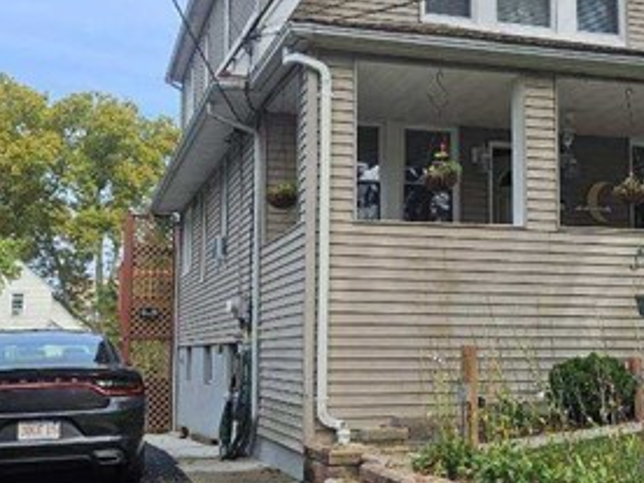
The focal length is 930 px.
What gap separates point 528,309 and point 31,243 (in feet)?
116

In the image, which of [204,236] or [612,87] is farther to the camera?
[204,236]

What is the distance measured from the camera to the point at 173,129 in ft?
142

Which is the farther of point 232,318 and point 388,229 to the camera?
point 232,318

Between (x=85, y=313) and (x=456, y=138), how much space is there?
3848 cm

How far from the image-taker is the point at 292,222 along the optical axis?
1078 cm

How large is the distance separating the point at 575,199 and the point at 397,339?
5174mm

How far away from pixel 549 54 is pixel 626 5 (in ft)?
11.2

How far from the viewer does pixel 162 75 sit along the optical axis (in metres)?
21.1

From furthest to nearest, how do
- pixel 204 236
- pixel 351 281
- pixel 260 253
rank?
pixel 204 236 → pixel 260 253 → pixel 351 281

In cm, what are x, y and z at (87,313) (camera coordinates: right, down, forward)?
(-1155, 360, 4822)

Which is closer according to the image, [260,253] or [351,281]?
[351,281]

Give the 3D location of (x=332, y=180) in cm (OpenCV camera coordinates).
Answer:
(11, -57, 886)

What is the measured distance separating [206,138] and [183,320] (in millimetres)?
6029

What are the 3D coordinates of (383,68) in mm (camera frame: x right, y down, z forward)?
(646, -1777, 9595)

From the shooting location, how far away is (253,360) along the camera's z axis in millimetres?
11028

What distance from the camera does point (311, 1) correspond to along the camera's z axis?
11292mm

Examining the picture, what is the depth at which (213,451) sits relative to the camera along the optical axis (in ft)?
42.7

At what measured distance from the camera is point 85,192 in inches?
1615

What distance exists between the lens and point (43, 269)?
1891 inches

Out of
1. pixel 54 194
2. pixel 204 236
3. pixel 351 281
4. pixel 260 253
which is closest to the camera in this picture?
pixel 351 281

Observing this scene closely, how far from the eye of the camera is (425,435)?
867cm

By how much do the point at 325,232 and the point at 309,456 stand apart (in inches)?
79.1
